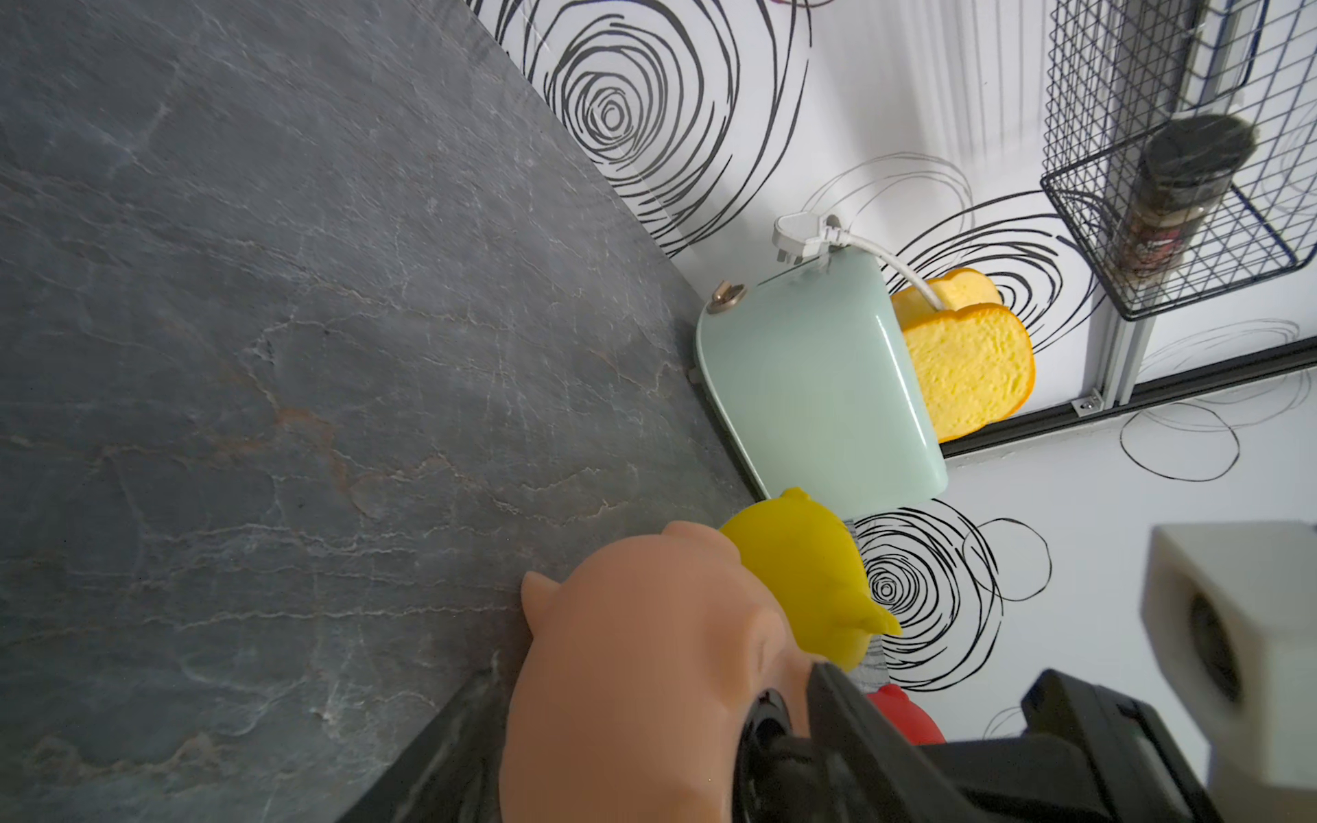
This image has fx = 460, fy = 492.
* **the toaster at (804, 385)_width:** 6.0 inches.
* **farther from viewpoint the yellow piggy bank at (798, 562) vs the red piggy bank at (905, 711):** The red piggy bank.
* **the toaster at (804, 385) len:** 8.6 inches.
